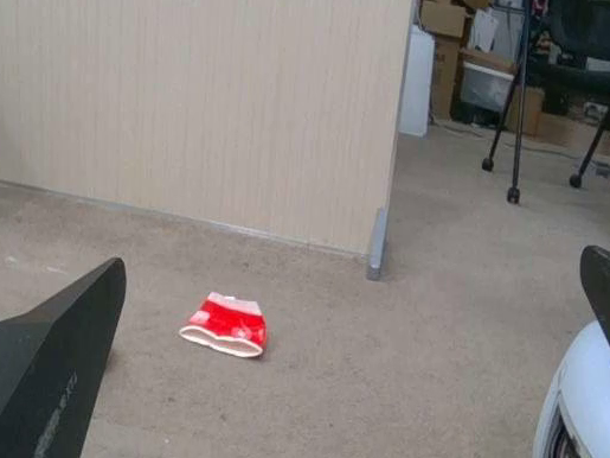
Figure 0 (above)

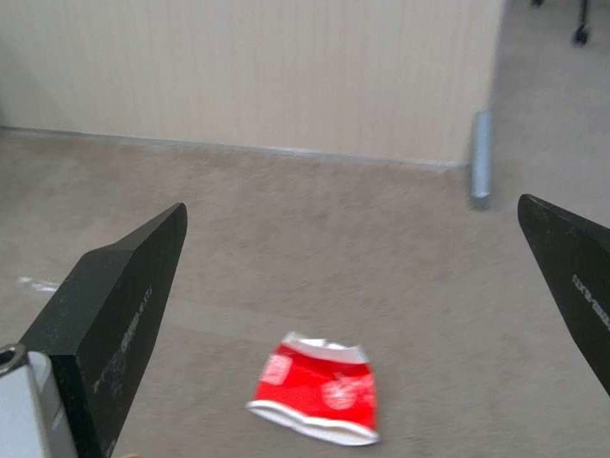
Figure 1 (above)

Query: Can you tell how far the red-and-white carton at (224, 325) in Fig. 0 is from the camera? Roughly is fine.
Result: 111 cm
